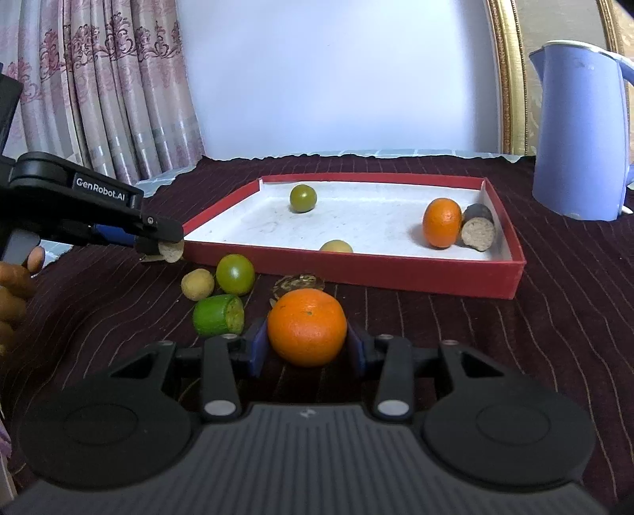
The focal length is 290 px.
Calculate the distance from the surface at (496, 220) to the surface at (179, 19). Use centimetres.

145.8 cm

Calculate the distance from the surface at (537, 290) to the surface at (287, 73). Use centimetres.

99.9 cm

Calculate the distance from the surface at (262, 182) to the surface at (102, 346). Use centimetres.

30.6 cm

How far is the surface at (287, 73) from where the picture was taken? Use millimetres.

889 mm

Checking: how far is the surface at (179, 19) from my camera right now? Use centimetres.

93.4 cm

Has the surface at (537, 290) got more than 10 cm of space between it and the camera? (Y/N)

Y

